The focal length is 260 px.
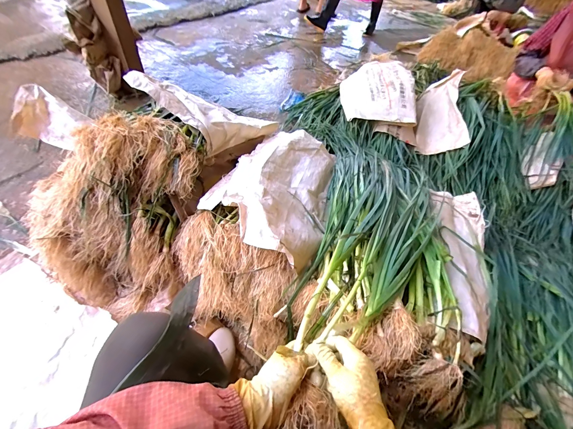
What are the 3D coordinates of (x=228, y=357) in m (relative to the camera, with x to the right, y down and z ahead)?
(-0.154, 0.383, 0.690)

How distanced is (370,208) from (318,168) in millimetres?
232

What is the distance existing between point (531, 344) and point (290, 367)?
81.8 cm

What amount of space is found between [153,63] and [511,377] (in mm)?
2442

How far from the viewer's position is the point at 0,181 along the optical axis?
0.941m

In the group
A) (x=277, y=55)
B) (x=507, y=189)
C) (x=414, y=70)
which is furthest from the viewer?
(x=277, y=55)

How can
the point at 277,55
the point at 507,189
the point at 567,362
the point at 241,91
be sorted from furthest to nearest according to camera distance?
the point at 277,55, the point at 241,91, the point at 507,189, the point at 567,362

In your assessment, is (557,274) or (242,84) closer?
(557,274)

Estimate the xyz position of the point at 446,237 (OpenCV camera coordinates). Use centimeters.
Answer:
(45.1, 6.6, 72.7)

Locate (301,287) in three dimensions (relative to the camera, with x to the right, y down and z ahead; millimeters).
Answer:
(34, 170, 596)

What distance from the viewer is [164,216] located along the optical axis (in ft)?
2.408

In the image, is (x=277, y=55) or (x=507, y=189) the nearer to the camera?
(x=507, y=189)

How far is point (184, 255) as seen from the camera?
687 mm

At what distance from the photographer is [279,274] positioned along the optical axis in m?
0.611

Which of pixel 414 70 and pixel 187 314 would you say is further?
pixel 414 70

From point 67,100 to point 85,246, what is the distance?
1023 millimetres

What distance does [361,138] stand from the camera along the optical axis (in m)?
1.150

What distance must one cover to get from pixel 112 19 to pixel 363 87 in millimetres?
1263

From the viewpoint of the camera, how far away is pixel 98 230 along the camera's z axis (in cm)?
64.3

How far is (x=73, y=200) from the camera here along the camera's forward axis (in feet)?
2.041

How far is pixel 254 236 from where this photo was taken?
1.912 ft

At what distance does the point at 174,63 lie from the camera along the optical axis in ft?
6.186

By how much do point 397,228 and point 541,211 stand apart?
0.925 metres
